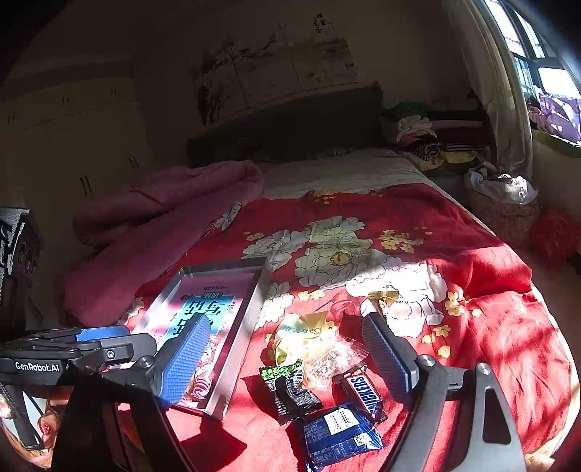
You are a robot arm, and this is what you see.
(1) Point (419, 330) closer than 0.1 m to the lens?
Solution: nope
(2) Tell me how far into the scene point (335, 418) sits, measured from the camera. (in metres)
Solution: approx. 0.156 m
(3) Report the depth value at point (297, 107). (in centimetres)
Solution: approx. 182.4 cm
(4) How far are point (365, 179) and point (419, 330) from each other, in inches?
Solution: approx. 29.9 in
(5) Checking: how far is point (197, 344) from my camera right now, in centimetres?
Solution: approx. 9.7 cm
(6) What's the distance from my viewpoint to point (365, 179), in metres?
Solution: approx. 0.850 m
